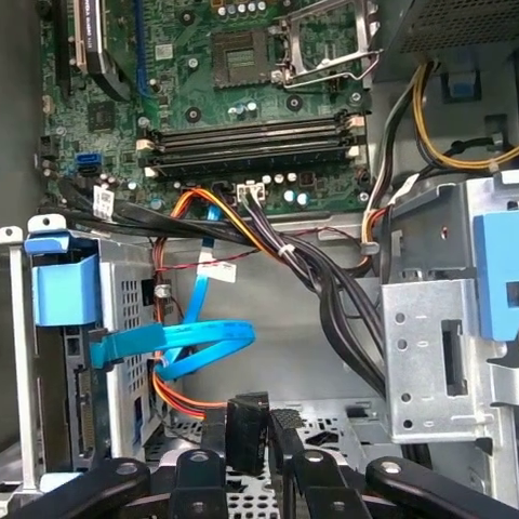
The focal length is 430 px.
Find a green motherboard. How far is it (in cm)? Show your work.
Pixel: (208, 118)
Edge pixels: (43, 107), (368, 107)
Apparent span = 368 − 43 = 325 px
Actual span ≈ 24.5 cm
Distance = focal length × actual span ÷ apparent span = 430 × 24.5 ÷ 325 = 32.4 cm
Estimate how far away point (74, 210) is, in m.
0.271
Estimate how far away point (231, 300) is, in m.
0.334
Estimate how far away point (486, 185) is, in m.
0.159
